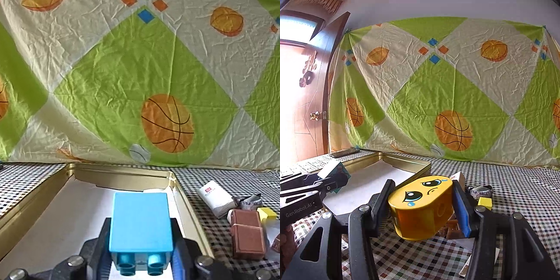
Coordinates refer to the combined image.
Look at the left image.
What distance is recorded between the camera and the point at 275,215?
9.47 inches

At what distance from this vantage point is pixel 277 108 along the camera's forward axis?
58.4 centimetres

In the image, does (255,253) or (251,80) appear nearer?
(255,253)

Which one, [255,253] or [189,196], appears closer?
[255,253]

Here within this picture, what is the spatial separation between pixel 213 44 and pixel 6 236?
644 millimetres

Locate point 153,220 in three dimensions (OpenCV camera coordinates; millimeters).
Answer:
(7, 41, 93)

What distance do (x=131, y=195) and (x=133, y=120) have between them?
0.413 meters

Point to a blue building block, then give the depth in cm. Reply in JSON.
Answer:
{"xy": [140, 223], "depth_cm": 9.2}

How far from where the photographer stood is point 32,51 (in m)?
0.437

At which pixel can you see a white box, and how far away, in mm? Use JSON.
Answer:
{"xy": [217, 197], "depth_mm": 298}

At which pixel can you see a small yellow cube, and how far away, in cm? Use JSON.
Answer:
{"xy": [267, 213], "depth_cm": 24.4}

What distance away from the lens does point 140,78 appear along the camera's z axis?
49.6 cm

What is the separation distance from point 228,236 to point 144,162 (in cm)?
35.2

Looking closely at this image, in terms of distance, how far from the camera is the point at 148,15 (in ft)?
1.559

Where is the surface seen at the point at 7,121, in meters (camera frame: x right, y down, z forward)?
(-0.362, -0.068, 0.454)

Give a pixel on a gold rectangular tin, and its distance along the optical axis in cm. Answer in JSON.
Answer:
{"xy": [18, 212], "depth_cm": 17.3}

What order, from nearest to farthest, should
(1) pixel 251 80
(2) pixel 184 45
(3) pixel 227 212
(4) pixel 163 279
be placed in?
(4) pixel 163 279 < (3) pixel 227 212 < (2) pixel 184 45 < (1) pixel 251 80

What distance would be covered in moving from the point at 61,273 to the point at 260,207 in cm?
33.6

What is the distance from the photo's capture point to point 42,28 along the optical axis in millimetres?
427

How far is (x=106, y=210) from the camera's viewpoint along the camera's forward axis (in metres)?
0.276

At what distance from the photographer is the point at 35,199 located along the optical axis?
8.55 inches
